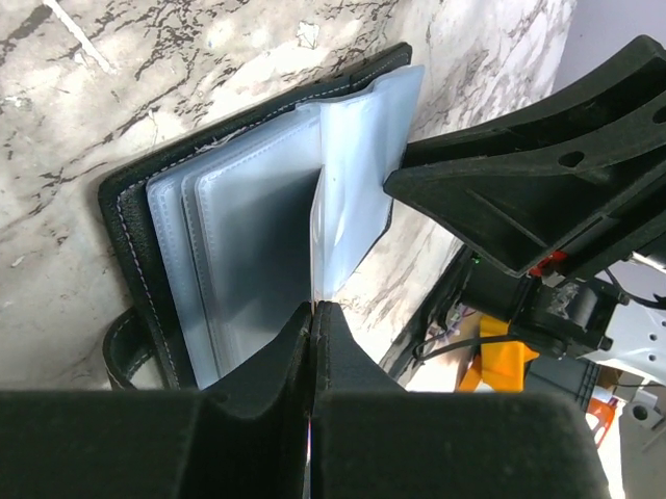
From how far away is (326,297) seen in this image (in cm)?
20.6

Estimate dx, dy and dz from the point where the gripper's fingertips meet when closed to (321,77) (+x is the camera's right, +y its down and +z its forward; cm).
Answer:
(0.1, -8.3, 1.5)

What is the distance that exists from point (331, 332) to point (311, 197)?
71mm

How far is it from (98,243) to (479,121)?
313 mm

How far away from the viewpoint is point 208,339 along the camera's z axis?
155 mm

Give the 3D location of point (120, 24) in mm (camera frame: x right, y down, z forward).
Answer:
(-46, -48, 97)

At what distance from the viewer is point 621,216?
0.621ft

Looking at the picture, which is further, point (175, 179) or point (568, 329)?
point (568, 329)

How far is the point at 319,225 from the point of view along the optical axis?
6.93 inches

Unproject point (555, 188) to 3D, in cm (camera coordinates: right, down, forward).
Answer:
(9.5, -2.6, 19.1)

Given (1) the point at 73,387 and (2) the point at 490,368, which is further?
(2) the point at 490,368

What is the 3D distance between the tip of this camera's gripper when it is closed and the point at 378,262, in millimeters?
139

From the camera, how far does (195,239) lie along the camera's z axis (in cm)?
12.7

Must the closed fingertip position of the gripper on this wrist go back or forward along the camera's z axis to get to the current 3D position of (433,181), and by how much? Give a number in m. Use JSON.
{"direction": "forward", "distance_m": 0.058}

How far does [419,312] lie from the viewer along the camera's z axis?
0.429 meters

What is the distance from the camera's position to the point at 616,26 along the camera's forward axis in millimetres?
531

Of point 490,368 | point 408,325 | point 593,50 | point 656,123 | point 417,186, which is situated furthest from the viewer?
point 490,368

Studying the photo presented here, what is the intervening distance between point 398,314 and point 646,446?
728mm

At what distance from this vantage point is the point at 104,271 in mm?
117

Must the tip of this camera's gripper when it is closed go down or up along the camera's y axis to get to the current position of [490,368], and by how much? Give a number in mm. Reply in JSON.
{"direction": "down", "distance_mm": 209}

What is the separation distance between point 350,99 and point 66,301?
114 millimetres

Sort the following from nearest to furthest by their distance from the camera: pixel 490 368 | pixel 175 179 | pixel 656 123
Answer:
pixel 175 179 → pixel 656 123 → pixel 490 368

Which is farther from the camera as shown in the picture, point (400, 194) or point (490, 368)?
point (490, 368)

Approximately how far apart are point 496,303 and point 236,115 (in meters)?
0.396

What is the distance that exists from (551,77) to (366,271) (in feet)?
1.413

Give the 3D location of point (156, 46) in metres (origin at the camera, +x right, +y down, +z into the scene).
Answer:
(-0.041, -0.048, 0.106)

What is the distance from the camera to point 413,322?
1.381 ft
